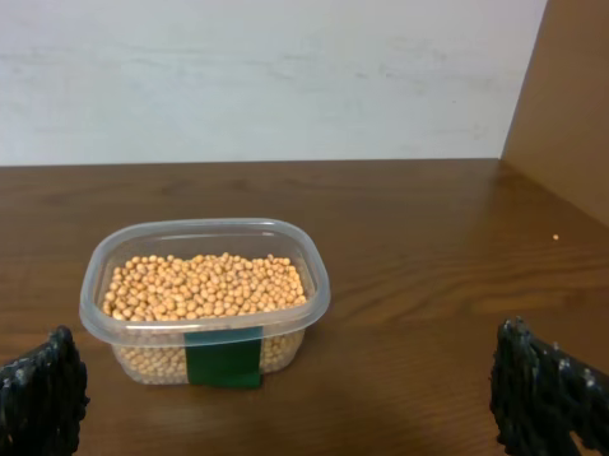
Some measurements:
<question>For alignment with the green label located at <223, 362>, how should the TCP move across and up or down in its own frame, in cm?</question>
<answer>Left: 3.6 centimeters / down: 11.5 centimeters.</answer>
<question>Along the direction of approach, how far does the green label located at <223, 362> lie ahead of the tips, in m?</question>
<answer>Approximately 0.128 meters.</answer>
